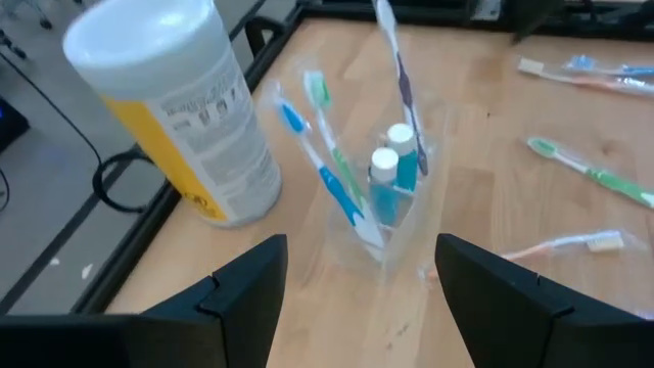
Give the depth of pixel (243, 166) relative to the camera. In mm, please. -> 306 millimeters
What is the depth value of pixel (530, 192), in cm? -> 35.2 centimeters
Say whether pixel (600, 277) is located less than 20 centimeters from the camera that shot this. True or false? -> False
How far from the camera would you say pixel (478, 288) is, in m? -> 0.080 meters
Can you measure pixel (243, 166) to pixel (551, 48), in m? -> 0.479 meters
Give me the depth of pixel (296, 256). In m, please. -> 0.343 meters
